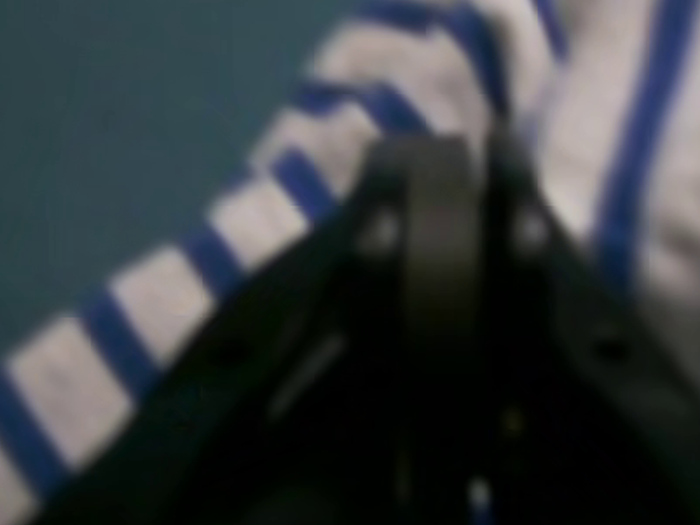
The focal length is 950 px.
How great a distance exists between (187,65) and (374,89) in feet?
0.147

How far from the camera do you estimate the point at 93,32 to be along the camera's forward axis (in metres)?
0.191

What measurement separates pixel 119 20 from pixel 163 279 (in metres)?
0.070

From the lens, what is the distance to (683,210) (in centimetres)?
13.8

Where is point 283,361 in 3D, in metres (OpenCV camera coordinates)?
(-0.005, 0.009, 0.084)

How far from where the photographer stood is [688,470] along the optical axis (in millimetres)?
69

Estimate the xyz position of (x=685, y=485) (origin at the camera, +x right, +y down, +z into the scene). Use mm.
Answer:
(25, 17, 68)

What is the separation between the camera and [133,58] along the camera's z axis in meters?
0.189

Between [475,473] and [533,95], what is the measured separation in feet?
0.254

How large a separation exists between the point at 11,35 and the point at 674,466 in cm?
16.4

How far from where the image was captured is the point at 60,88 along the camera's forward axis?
0.190 meters

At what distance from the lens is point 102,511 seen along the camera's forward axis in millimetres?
69

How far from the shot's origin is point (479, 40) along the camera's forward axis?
6.43 inches

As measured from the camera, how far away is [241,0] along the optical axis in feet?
0.616

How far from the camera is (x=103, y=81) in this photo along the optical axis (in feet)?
0.621

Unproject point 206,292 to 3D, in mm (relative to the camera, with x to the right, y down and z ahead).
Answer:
(-21, 5, 145)
